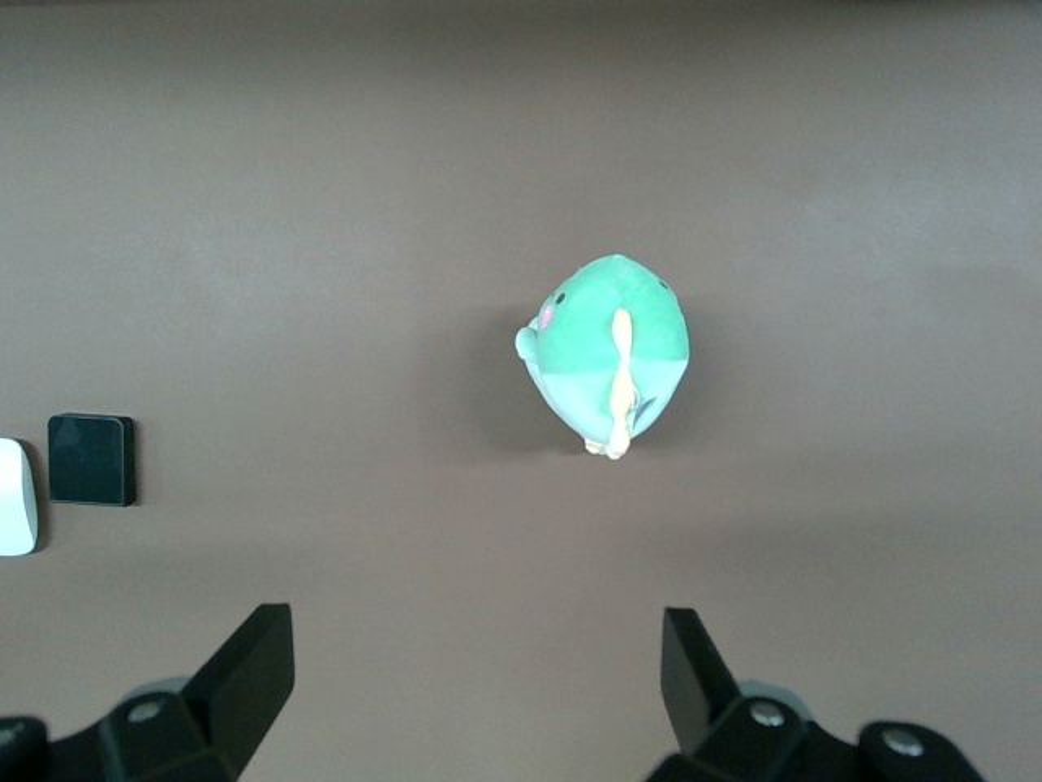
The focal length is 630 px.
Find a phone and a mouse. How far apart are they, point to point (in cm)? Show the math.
Phone: pixel (90, 460), depth ≈ 58.2 cm
Mouse: pixel (15, 497), depth ≈ 57.5 cm
Difference in the image plane ≈ 7.3 cm
Depth difference = 58.2 - 57.5 = 0.7 cm
Total distance = √(difference in the image plane² + depth difference²) = √(7.3² + 0.7²) = 7.3 cm
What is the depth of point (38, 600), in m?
0.609
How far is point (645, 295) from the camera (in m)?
0.413
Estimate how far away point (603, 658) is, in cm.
60.3
